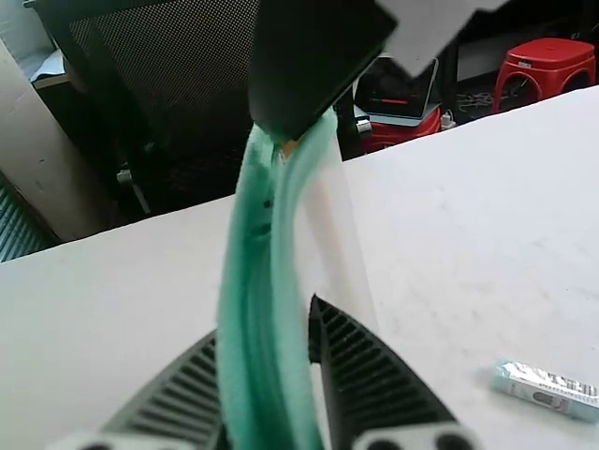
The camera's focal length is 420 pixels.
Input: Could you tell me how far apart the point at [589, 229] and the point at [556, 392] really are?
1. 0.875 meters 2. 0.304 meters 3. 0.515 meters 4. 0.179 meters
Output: 4. 0.179 meters
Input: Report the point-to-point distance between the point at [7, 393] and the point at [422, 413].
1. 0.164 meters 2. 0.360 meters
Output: 2. 0.360 meters
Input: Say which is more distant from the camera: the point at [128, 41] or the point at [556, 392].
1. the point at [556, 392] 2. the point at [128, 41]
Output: 2. the point at [128, 41]
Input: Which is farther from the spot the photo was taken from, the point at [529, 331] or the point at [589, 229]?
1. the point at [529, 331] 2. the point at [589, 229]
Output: 2. the point at [589, 229]
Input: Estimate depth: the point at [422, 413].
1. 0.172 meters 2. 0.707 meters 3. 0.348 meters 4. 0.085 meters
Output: 4. 0.085 meters
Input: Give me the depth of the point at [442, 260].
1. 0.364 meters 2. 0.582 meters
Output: 1. 0.364 meters
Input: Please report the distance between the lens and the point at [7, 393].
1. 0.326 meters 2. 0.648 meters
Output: 1. 0.326 meters
